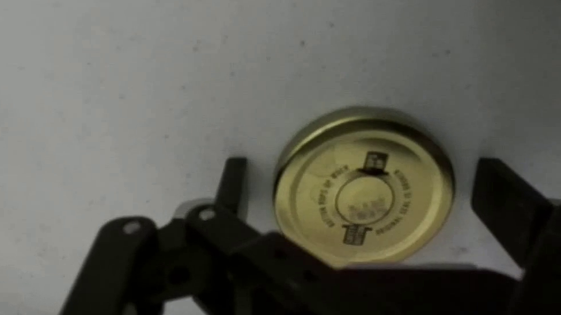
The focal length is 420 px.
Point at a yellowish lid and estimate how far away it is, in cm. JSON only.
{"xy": [365, 175], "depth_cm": 15.0}
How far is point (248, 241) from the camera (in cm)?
9.7
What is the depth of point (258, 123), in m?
0.15
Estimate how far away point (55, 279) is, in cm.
17.2
